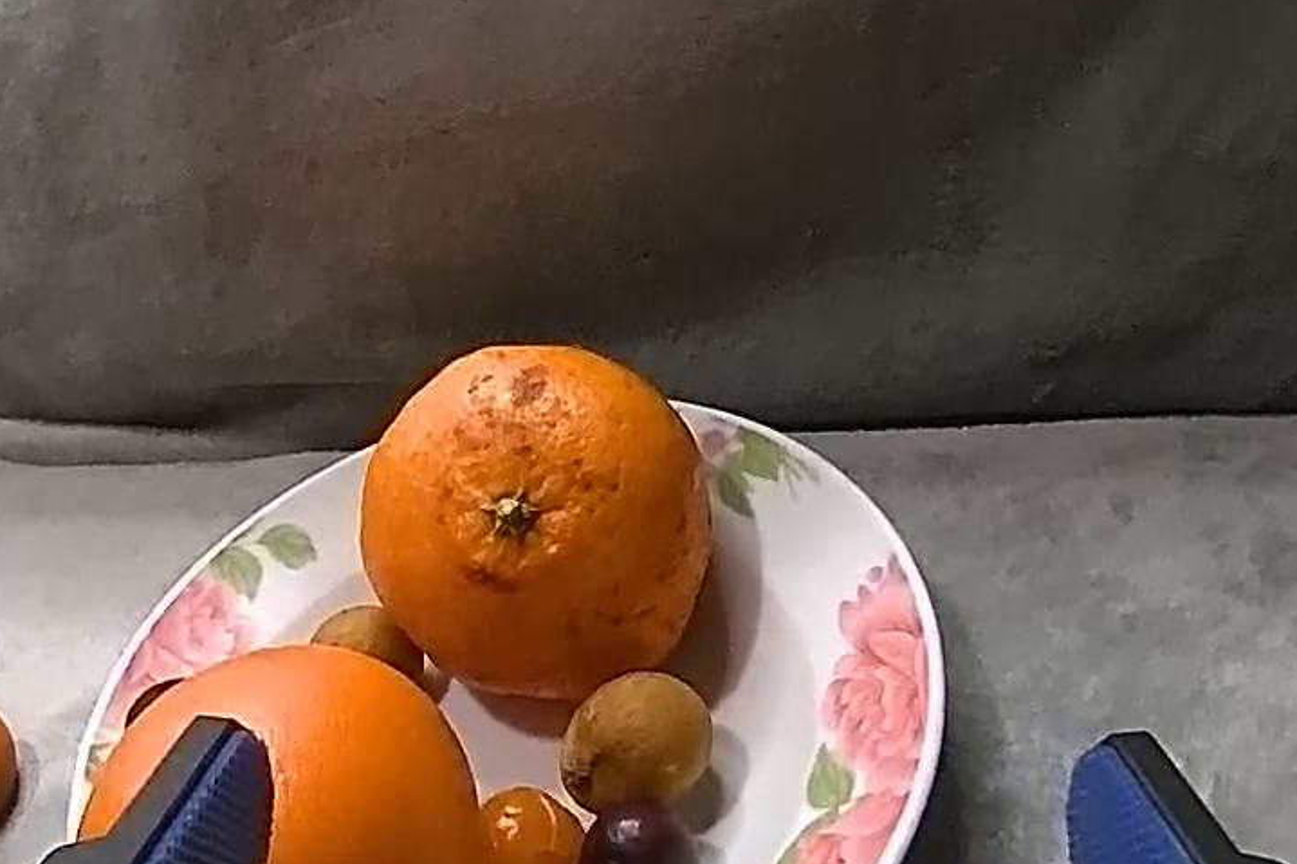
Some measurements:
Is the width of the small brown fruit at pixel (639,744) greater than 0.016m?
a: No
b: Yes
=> b
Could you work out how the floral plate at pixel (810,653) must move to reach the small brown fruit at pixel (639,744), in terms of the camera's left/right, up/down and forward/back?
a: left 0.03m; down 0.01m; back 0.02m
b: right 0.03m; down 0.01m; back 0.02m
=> a
